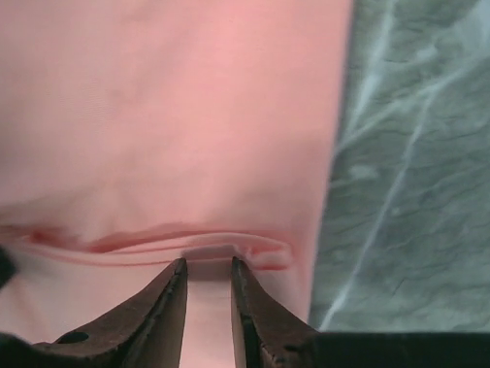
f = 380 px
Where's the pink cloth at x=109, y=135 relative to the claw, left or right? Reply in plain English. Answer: I'm going with left.
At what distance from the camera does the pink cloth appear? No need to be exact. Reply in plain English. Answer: About 6in from the camera.
